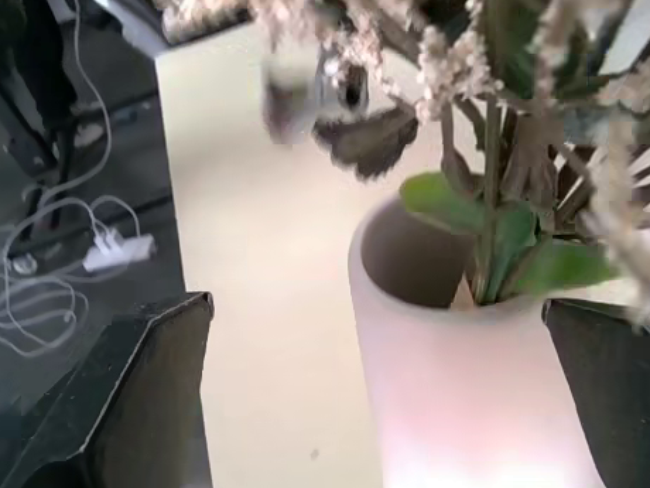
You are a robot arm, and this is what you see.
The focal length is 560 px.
(1) Figure out whether point x=399, y=330 or point x=267, y=481 is nearer the camera. Reply in plain English.
Solution: Point x=399, y=330 is the nearer one.
(2) Depth reading at point x=260, y=439? Reply in plain English.
Solution: Depth: 266 millimeters.
(3) I'd like the distance from the camera to point x=649, y=357. Reply in plain English.
Solution: It's about 74 millimeters away.
(4) Camera distance of point x=287, y=68? Reply in plain English.
Solution: 124 millimeters or so.
(5) Which is at a greater distance from the camera, point x=428, y=194 or point x=123, y=401? Reply in plain English.
Solution: It's point x=428, y=194.
(6) How far do you reckon point x=267, y=481 is from point x=287, y=68? Reply in plain English.
Solution: It's about 193 millimeters.
(7) Point x=428, y=194 to point x=123, y=401, how far? Reply in plain English.
Solution: Looks like 91 millimeters.
